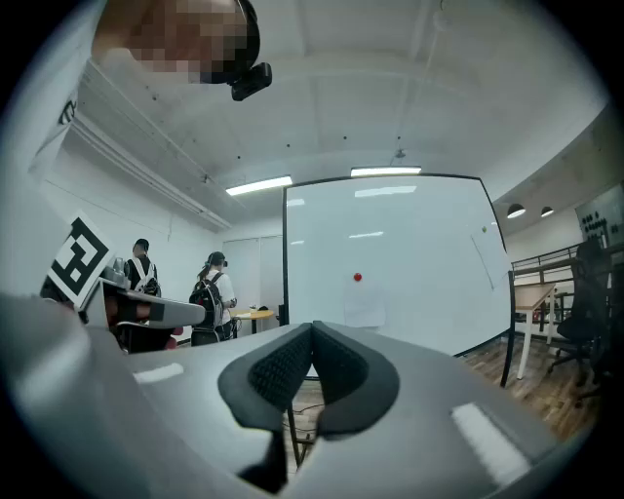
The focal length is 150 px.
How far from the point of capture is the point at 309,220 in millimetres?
618

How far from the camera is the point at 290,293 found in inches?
22.07

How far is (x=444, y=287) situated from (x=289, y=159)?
10.304 feet

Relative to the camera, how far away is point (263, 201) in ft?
11.190

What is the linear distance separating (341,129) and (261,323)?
3997 millimetres

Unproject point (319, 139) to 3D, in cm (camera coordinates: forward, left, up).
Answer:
(233.1, -12.4, 197.2)

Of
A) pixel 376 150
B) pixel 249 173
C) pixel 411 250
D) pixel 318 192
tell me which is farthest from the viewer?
pixel 249 173

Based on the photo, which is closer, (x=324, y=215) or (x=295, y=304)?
(x=295, y=304)

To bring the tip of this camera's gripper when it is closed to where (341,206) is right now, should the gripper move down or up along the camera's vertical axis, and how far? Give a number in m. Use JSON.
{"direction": "up", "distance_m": 0.232}

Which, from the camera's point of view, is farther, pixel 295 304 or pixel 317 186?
pixel 317 186

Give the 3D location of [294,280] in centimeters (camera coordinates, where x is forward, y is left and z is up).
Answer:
(57.0, 6.9, -12.7)

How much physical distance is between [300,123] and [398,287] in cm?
273.2

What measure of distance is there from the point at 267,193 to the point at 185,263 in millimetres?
2390

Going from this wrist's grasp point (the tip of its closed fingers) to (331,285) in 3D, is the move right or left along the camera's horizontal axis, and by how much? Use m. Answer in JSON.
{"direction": "right", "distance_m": 0.081}

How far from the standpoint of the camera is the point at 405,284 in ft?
1.626

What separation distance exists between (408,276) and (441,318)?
0.740 feet

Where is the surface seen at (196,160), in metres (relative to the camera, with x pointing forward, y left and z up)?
(2.365, 2.451, 1.858)

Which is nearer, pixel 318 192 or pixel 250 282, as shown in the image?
pixel 318 192

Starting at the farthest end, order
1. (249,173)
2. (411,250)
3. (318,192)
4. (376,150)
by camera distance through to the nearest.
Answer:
1. (249,173)
2. (376,150)
3. (318,192)
4. (411,250)

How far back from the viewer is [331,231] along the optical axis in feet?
1.939

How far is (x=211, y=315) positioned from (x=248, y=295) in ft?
6.512

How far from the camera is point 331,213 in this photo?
609 millimetres

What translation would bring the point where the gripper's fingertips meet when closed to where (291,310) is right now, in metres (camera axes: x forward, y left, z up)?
(0.439, 0.076, -0.190)

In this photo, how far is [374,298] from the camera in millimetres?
504

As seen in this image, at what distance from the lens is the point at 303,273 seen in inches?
22.49

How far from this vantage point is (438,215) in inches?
20.73

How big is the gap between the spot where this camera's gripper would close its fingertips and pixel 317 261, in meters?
0.467
